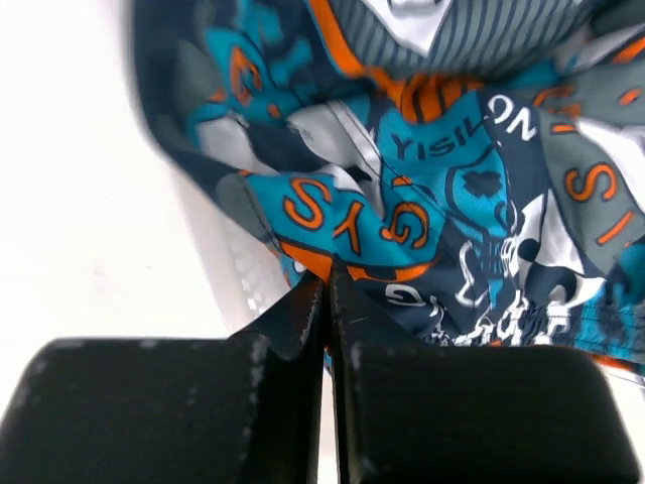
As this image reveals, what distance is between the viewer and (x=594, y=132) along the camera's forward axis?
21.9cm

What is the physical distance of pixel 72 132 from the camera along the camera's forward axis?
0.29 m

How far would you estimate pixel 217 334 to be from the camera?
311 millimetres

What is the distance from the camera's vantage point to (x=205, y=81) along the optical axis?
231mm

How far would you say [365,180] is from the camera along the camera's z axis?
22.5 cm

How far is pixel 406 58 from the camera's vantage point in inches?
8.56

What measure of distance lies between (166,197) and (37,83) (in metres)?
0.12

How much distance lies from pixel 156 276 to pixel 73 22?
198 millimetres

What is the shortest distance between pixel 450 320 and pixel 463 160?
0.297 feet

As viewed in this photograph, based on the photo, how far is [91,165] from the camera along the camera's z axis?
294mm

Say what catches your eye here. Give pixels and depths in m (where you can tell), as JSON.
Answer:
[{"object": "basket wall", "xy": [242, 272]}, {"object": "printed shorts", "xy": [443, 182], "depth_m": 0.222}]

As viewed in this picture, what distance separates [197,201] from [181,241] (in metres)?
0.03

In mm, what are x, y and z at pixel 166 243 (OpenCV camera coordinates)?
(-123, 4, 304)

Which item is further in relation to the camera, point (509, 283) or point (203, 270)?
point (203, 270)

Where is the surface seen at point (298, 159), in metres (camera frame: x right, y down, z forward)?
(-0.015, -0.044, 0.221)

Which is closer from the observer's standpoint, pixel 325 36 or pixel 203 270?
pixel 325 36

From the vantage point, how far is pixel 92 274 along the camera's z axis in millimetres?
295

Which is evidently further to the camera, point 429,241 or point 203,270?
point 203,270
